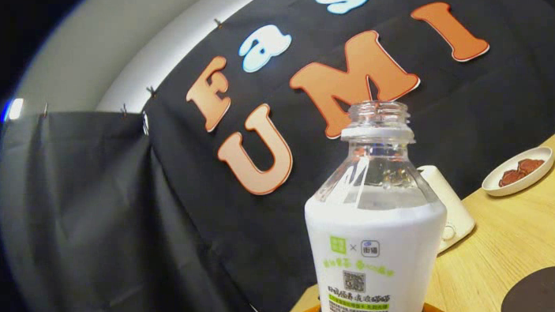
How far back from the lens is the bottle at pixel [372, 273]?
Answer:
0.08 m
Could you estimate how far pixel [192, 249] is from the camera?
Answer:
0.90 m
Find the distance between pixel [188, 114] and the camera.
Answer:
1.14 m
